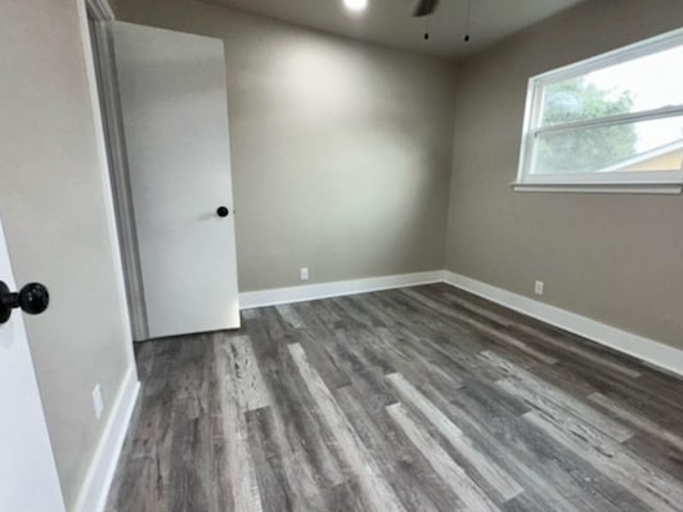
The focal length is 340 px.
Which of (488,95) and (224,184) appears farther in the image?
(488,95)

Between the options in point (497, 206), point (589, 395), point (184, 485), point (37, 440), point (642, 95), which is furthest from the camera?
point (497, 206)

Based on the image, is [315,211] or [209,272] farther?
[315,211]

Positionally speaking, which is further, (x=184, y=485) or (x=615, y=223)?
(x=615, y=223)

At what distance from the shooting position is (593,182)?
244cm

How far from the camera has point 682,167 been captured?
6.50 ft

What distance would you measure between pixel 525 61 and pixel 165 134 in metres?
3.03

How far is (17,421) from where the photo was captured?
66 cm

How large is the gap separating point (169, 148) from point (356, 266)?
6.72ft

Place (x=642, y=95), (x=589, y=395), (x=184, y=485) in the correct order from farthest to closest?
1. (x=642, y=95)
2. (x=589, y=395)
3. (x=184, y=485)

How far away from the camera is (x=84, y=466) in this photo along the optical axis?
1229 millimetres

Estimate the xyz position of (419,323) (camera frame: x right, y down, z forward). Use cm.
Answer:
(69, 59, 286)

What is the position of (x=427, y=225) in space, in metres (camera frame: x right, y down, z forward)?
(1.05, -0.36, 3.96)

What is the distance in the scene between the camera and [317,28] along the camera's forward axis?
3066 millimetres

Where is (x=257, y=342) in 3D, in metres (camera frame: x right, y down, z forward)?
(-0.61, 0.65, 2.56)

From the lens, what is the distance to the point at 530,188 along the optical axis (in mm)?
2965

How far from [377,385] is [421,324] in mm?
993

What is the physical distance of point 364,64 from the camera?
3321 millimetres

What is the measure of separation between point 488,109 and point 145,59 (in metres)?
2.99

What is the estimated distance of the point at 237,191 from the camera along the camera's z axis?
310 centimetres

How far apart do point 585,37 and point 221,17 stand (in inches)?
112

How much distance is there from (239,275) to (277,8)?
2.26 meters

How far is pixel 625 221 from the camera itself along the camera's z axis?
7.45ft
